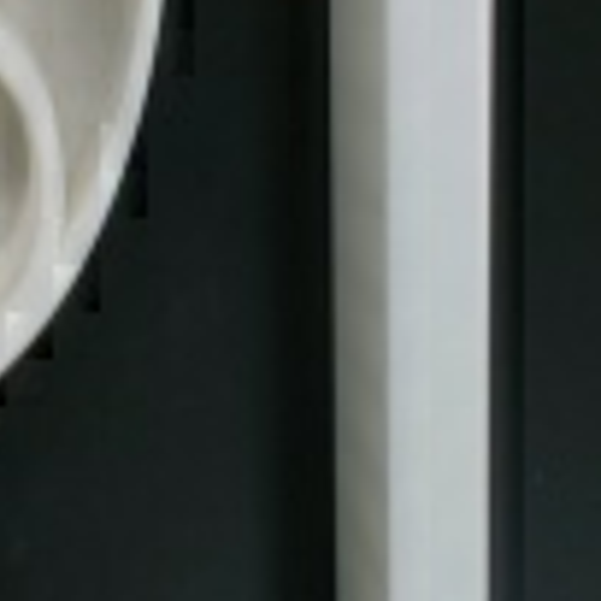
(1) How far away from the viewer does the surface at (85, 162) sit?
Solution: about 15.5 centimeters
(2) Tell me if the surface at (20, 67) is beyond 7.2 centimeters from the camera. Return a boolean.
Solution: true
(3) how far is the surface at (150, 521) from the surface at (85, 162) in real life
Solution: about 5.4 centimeters
(4) Which is further off, the surface at (421, 226) or the surface at (150, 521)?
Solution: the surface at (150, 521)
(5) How far off is the surface at (598, 179) from whoever took this picture?
Solution: about 21.4 centimeters
(6) Please tell me the depth of the surface at (356, 545) as seen from the camera.
Solution: about 19.0 centimeters
(7) I want to know how far the surface at (356, 14) is from the camera.
Solution: about 17.3 centimeters
(8) How far do you reckon the surface at (356, 545) is from the surface at (421, 226)?
Solution: about 4.4 centimeters
